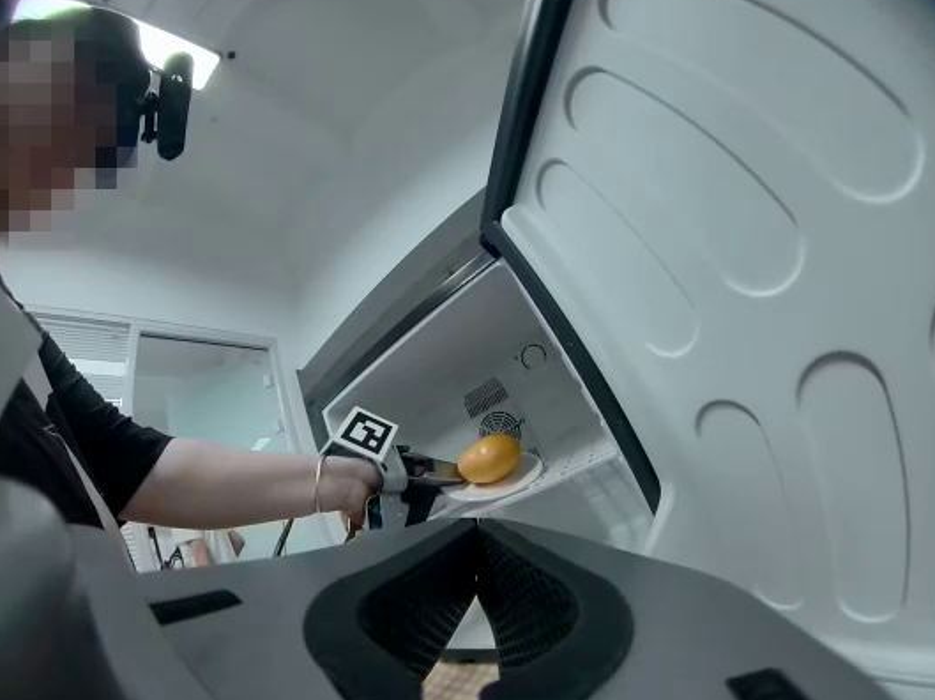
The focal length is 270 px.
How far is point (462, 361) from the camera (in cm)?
45.3
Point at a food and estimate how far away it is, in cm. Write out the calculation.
Location: (494, 458)
Opposite edges: (462, 473), (519, 445)
Size in the image = √((519 - 462)² + (473 - 445)²) = 64 px
Real size ≈ 8.9 cm
Distance = focal length × real size / size in the image = 270 × 8.9 / 64 = 37.5 cm
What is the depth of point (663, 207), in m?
0.093
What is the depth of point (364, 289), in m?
1.472
